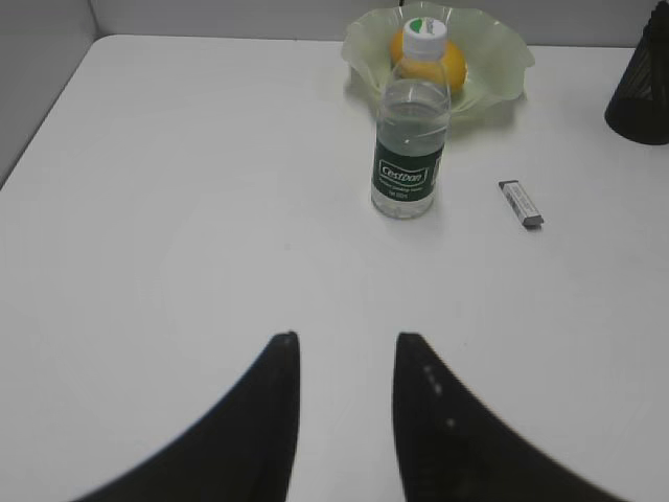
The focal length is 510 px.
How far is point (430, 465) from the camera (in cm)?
8.2
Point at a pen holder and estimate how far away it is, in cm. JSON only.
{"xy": [638, 110], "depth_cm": 54.7}
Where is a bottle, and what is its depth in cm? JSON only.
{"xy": [414, 109], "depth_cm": 39.4}
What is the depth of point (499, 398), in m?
0.365
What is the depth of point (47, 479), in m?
0.321
